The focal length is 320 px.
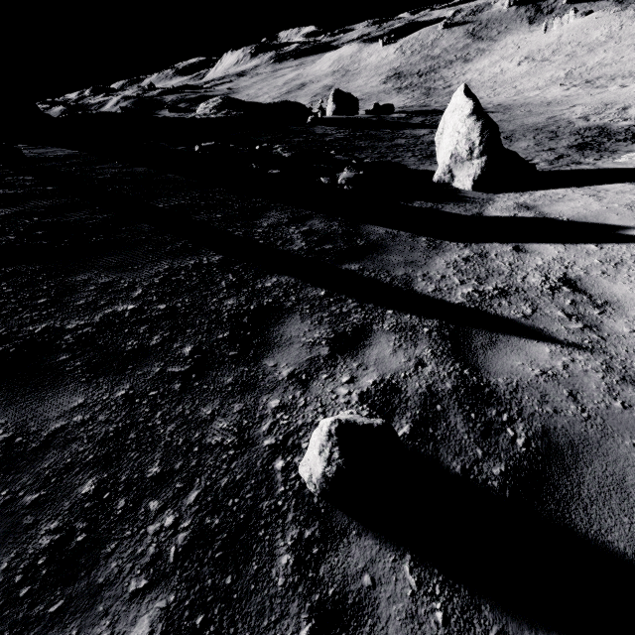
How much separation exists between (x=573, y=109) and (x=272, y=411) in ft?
116

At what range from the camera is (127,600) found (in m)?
1.54

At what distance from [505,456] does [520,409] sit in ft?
1.73

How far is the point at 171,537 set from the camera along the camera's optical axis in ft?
5.83

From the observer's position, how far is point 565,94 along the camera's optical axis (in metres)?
32.5

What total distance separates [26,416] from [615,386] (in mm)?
4737

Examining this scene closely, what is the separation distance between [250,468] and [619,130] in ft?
88.8

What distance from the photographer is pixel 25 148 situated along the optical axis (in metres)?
10.3

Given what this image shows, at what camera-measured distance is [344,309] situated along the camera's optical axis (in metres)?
3.89

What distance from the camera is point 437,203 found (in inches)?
325

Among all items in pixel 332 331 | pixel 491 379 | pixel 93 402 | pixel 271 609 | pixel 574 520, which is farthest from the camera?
pixel 332 331

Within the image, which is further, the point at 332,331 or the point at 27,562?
the point at 332,331

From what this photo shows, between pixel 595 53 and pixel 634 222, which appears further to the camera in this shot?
pixel 595 53

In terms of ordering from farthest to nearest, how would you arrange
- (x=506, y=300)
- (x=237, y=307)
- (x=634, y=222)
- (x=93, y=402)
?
(x=634, y=222), (x=506, y=300), (x=237, y=307), (x=93, y=402)

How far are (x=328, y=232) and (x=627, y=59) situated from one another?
6072cm

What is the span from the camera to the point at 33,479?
196cm

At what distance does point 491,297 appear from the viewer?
4168mm

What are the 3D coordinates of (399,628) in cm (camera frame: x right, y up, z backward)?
(39, -146, -149)

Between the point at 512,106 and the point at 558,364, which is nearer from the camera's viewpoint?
the point at 558,364

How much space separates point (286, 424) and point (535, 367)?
236 centimetres

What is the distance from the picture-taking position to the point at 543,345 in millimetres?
3258

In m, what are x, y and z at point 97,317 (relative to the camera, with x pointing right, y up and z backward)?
(-2.31, 0.01, -3.34)

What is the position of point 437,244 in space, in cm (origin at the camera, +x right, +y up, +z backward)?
(223, 136, -593)
